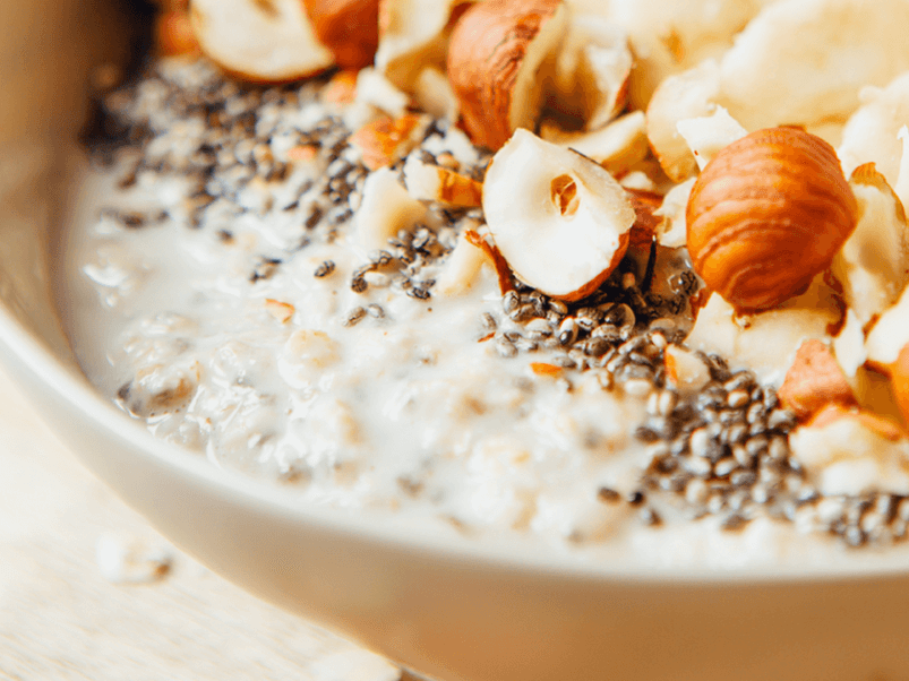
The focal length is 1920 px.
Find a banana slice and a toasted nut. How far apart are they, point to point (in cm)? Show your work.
Banana slice: pixel (840, 50), depth ≈ 18.5 cm
Toasted nut: pixel (769, 216), depth ≈ 16.4 cm
Difference in the image plane ≈ 1.7 cm
Depth difference = 18.5 - 16.4 = 2.1 cm
Distance = √(difference in the image plane² + depth difference²) = √(1.7² + 2.1²) = 2.7 cm
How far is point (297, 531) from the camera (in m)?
0.14
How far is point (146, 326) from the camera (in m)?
0.18
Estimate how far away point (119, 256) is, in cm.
19.3
